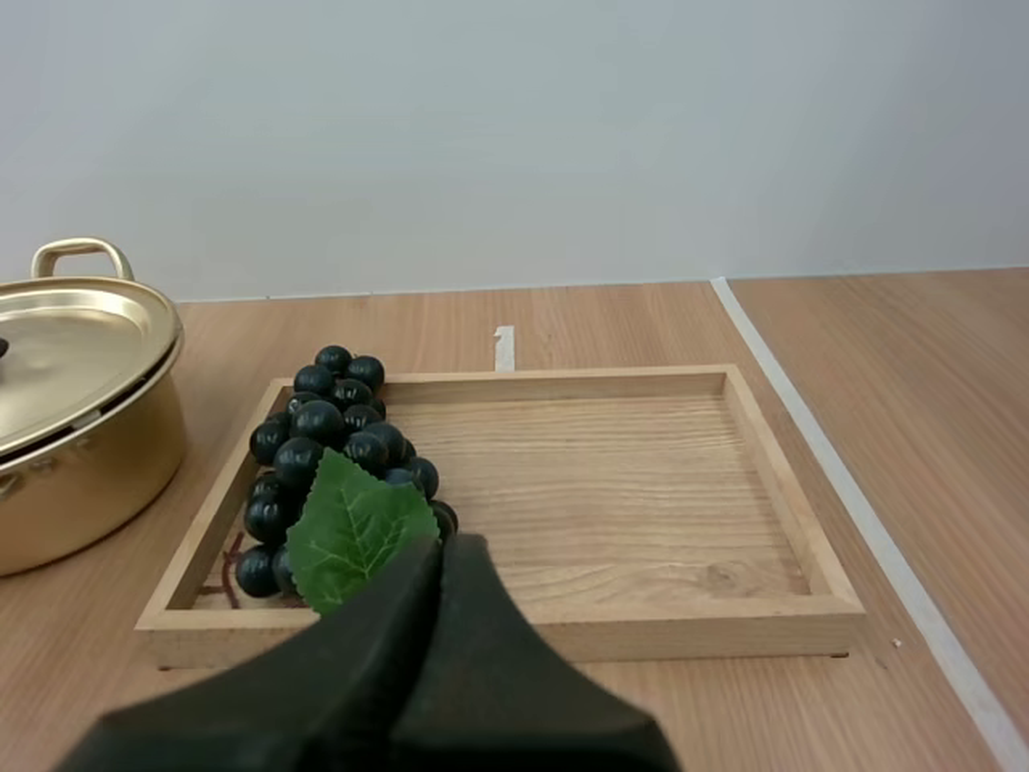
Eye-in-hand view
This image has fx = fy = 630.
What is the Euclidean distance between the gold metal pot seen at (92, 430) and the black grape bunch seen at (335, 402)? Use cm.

Best guess: 10 cm.

